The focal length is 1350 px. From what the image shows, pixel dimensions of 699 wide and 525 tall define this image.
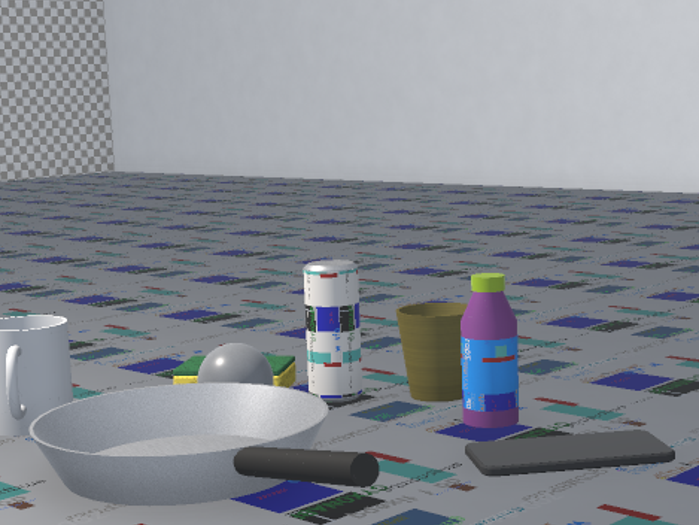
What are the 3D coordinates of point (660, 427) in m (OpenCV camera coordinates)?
(0.273, 0.144, 1.171)

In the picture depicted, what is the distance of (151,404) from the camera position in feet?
3.930

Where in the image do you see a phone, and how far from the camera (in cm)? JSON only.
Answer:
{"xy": [568, 452], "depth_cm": 107.4}

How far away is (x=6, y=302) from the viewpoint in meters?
2.027

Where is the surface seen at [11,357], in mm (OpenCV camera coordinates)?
(-298, 84, 1194)

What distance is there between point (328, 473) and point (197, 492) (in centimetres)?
17.0

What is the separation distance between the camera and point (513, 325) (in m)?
1.190

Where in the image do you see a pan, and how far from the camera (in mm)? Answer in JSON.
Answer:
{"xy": [193, 431], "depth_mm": 1194}

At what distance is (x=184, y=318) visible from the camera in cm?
182.4

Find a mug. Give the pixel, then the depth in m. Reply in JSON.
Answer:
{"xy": [23, 370], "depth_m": 1.224}

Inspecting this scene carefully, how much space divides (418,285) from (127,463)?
1.090 m

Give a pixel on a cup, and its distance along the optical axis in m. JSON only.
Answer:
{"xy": [432, 349], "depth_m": 1.281}

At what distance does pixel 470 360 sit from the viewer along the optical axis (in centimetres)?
119.2

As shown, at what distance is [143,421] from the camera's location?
118.9 cm

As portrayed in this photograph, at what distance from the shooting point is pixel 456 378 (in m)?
1.293

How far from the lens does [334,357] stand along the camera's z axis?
130.2 cm
